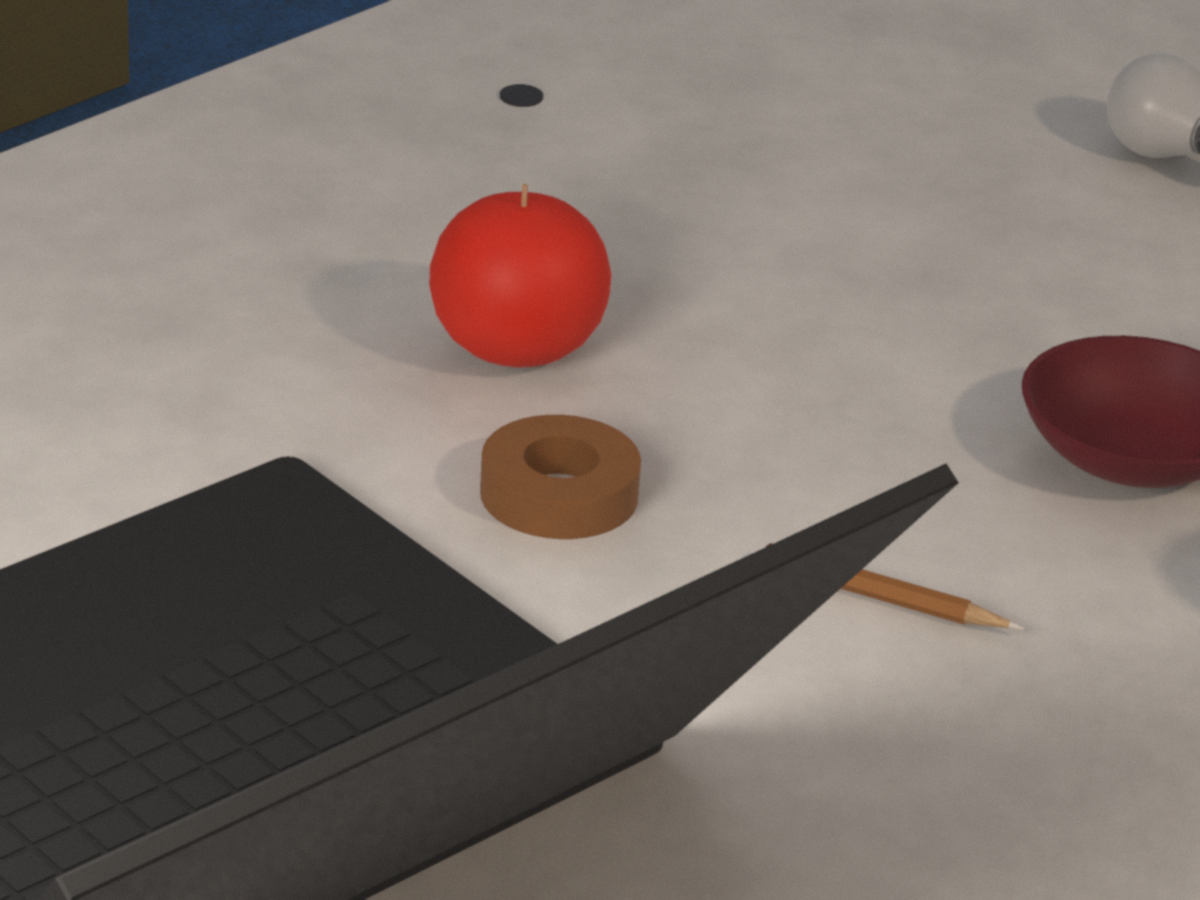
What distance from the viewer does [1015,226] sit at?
5.577 feet

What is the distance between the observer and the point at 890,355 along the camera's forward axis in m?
1.590

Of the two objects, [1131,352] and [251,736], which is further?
[1131,352]

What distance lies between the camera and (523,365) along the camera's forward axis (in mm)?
1546

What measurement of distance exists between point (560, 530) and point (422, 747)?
40.8 centimetres

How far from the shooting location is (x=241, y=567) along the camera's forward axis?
1399 mm

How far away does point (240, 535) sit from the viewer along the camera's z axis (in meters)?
1.418

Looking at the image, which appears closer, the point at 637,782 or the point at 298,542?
the point at 637,782

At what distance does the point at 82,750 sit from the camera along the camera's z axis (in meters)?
1.292

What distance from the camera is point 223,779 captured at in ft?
4.213

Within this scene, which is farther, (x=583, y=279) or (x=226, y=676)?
(x=583, y=279)

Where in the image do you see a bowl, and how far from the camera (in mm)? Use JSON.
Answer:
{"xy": [1120, 408], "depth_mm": 1552}

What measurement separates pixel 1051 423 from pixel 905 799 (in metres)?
0.268

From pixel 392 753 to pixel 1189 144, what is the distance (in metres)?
0.829

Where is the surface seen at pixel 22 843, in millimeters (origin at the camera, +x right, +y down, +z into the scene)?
(-205, 140, 1245)

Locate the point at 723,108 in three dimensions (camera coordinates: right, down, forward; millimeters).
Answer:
(63, -174, 1788)

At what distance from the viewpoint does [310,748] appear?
130.3 cm

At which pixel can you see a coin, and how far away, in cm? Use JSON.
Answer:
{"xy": [521, 95], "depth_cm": 178.3}

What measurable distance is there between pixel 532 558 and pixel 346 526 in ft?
0.253
